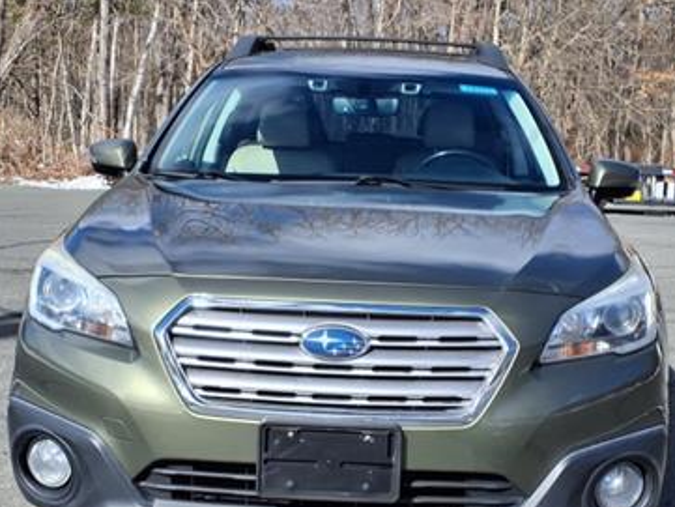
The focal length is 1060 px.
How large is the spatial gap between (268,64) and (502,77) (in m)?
1.09

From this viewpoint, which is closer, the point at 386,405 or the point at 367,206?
the point at 386,405

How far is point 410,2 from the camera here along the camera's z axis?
26.9 m

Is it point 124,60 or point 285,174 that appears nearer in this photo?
point 285,174

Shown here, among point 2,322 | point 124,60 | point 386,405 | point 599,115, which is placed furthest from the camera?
point 124,60

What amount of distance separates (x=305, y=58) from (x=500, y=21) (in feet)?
72.4

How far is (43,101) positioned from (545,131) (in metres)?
47.5

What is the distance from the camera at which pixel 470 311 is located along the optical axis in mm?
2869

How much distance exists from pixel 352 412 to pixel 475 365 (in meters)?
0.36

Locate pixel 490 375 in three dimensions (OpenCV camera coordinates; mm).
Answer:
(415, 329, 2865)

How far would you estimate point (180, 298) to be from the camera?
2.92m

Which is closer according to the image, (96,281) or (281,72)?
(96,281)

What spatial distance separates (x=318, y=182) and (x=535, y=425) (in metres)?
1.54

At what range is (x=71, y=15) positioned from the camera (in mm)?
35649

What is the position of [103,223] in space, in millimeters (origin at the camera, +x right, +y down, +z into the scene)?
(-750, -96, 3444)

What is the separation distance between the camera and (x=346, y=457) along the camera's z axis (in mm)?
2809

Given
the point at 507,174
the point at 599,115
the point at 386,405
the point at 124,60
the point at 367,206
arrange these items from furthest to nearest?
1. the point at 124,60
2. the point at 599,115
3. the point at 507,174
4. the point at 367,206
5. the point at 386,405

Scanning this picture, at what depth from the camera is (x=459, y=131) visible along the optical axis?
4.56 meters

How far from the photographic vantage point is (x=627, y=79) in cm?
2976

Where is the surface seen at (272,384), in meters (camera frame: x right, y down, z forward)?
(-0.17, 0.35, 2.85)

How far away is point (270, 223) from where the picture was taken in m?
3.33

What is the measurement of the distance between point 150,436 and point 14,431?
1.61 feet

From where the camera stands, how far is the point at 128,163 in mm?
4512
